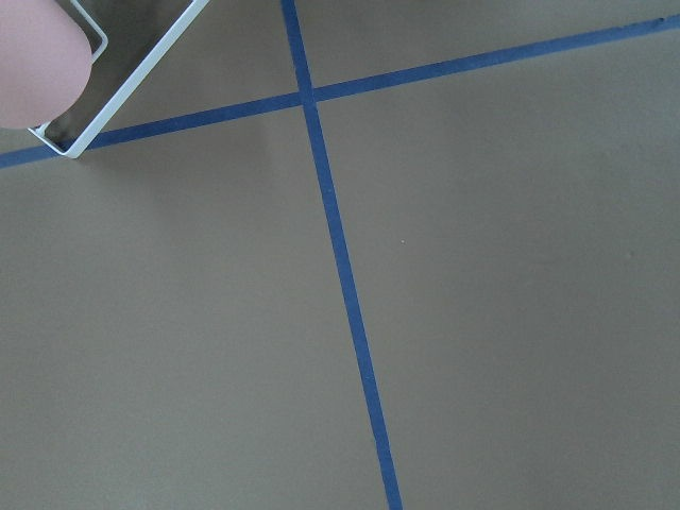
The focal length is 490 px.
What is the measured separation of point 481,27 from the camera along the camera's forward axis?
0.35 meters

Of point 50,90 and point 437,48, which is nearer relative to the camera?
point 50,90

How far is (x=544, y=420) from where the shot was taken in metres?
0.36

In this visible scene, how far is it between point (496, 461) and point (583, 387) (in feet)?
0.28

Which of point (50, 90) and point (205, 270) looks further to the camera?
point (205, 270)

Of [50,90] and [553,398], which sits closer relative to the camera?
[50,90]

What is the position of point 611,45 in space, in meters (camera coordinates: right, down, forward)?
(0.197, -0.155, 0.358)

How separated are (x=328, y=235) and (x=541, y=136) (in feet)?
0.56

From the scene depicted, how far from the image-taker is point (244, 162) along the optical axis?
13.83 inches

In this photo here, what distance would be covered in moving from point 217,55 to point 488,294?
0.26m

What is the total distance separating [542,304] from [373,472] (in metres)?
0.17

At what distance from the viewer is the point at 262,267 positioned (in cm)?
35.3

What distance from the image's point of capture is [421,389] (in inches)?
14.08

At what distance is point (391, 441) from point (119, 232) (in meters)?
0.24

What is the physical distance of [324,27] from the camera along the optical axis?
352 millimetres

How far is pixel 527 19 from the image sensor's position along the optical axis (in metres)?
0.36

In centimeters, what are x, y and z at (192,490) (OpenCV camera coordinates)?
(-10.6, 16.6, 35.3)

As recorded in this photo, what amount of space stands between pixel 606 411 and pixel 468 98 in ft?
0.82

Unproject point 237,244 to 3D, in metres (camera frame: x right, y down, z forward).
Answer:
(-0.073, -0.009, 0.352)

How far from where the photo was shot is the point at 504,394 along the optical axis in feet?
1.18

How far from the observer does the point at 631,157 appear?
0.36 meters
